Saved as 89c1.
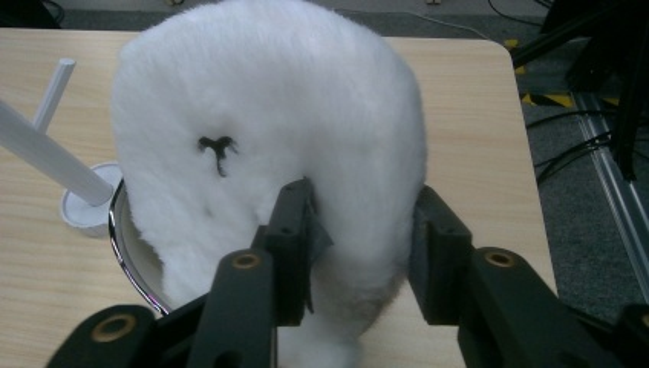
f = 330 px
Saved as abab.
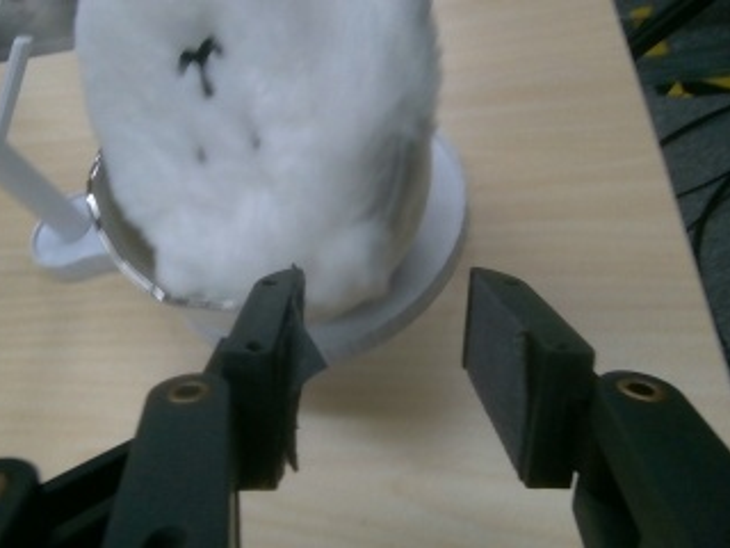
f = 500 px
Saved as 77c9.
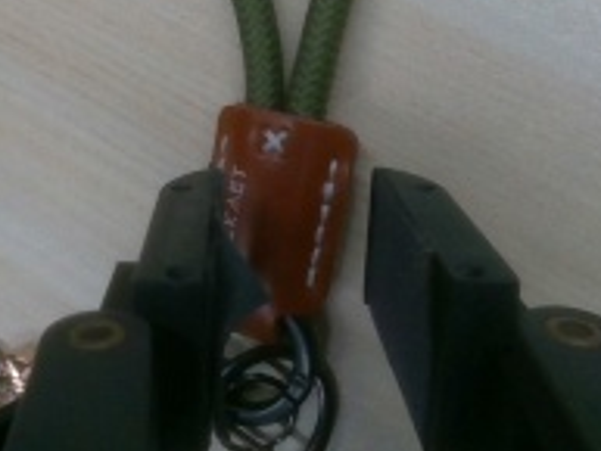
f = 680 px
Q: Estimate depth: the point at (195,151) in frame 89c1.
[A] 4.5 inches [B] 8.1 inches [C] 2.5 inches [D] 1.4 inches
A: A
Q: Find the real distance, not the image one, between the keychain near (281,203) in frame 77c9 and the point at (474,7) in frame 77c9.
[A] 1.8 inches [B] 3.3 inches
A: A
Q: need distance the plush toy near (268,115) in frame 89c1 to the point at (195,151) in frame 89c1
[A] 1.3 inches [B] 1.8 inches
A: A
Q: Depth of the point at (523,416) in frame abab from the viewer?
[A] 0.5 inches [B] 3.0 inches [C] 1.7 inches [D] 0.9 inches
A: B
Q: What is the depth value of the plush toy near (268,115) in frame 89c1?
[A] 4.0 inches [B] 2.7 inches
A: A
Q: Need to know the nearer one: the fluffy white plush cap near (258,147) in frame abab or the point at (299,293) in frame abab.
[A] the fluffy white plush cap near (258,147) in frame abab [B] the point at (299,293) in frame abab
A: B
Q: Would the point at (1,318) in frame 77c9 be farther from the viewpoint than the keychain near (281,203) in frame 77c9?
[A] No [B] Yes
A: B
